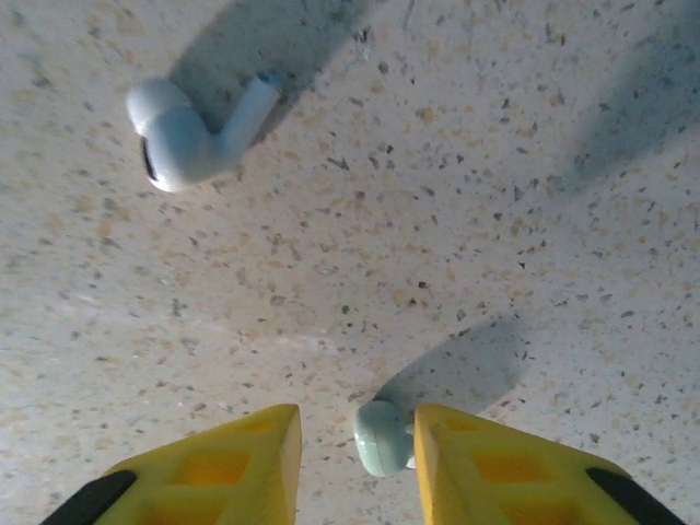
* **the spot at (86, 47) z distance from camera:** 8.8 centimeters
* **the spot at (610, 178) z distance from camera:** 10.5 centimeters
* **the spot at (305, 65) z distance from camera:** 9.2 centimeters
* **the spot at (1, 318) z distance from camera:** 10.8 centimeters
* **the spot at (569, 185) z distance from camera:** 10.5 centimeters
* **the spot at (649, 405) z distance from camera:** 13.1 centimeters
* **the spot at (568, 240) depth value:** 11.0 centimeters
